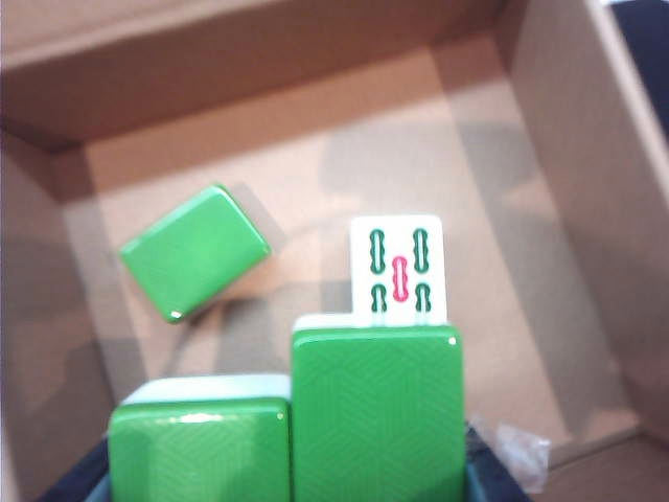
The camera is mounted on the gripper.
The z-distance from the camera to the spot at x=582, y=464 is 7.1 inches.
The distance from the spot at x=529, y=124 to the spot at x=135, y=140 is 6.4 inches.
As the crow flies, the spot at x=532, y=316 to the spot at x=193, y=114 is 6.3 inches.
